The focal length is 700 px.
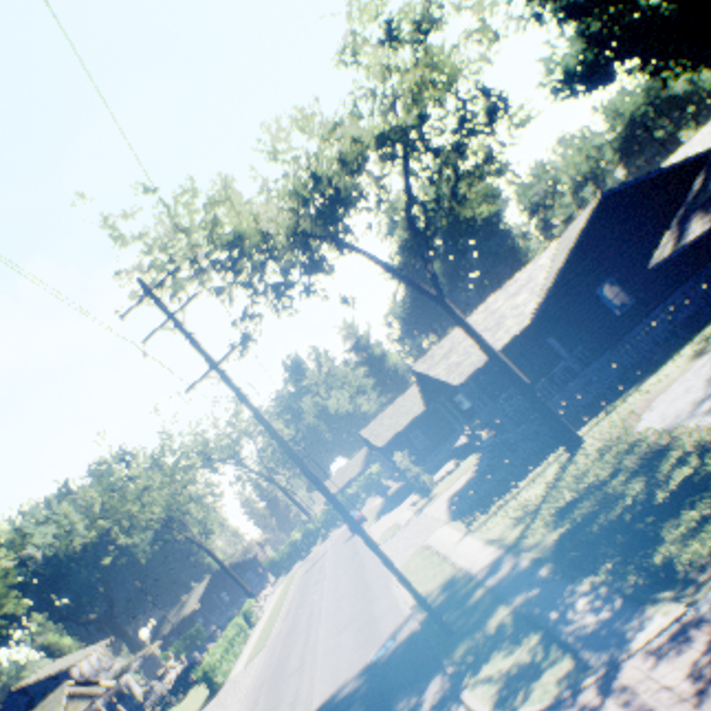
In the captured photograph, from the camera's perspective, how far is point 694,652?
9.26m

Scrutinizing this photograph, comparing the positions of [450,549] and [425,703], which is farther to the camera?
[450,549]

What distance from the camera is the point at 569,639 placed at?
1208 cm

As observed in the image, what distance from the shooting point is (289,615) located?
46386 mm

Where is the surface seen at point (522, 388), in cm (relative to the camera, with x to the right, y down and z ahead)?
(603, 148, 2639)

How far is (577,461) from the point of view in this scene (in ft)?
78.3

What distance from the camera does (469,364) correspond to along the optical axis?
110 ft

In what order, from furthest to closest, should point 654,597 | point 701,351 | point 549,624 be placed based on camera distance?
point 701,351 → point 549,624 → point 654,597

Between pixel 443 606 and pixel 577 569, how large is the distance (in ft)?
19.6

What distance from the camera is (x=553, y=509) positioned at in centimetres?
2076

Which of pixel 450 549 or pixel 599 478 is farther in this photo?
pixel 450 549

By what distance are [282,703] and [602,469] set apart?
14.1 metres

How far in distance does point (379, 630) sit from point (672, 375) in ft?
43.7

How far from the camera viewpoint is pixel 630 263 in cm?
3436

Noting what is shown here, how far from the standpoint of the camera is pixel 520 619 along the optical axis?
47.8ft

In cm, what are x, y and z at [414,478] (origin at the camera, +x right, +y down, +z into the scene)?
(372, 832, 4505)

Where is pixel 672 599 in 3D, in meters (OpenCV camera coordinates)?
(4.91, 3.89, 10.89)

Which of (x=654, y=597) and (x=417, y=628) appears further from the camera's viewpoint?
(x=417, y=628)

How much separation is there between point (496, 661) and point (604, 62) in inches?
1619

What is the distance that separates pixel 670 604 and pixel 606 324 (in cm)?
2447

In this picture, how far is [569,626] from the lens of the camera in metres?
12.6

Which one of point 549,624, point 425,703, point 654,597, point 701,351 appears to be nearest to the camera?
point 654,597

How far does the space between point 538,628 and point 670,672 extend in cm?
450
